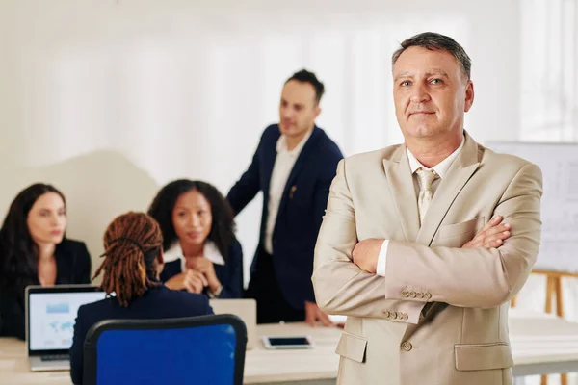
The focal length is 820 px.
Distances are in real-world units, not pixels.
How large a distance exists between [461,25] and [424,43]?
2.60m

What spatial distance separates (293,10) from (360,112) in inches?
25.1

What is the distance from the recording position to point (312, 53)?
422 centimetres

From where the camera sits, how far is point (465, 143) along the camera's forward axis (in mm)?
2090

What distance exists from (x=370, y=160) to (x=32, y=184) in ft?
6.87

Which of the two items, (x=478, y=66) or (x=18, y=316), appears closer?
(x=18, y=316)

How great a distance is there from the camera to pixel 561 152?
4.23 meters

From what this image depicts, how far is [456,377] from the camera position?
1934 mm

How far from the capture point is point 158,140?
395 centimetres

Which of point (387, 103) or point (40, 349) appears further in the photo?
point (387, 103)

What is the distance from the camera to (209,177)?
402 centimetres

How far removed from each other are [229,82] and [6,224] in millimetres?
1262

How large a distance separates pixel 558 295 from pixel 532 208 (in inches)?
97.7

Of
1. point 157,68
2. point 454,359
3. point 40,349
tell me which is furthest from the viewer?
point 157,68

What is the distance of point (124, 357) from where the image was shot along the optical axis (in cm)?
235

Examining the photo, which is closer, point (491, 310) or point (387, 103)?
point (491, 310)

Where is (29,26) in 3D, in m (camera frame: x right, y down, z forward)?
(-1.18, -0.75, 3.71)

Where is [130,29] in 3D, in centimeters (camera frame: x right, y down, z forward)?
(-75, -77, 388)

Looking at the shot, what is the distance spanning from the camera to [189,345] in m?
2.40

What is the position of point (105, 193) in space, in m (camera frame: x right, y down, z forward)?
(-0.87, 0.01, 3.86)

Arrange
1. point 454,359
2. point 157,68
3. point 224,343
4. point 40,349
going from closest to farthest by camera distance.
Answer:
point 454,359
point 224,343
point 40,349
point 157,68

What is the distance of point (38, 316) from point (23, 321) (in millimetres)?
303

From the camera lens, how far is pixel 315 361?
311 cm
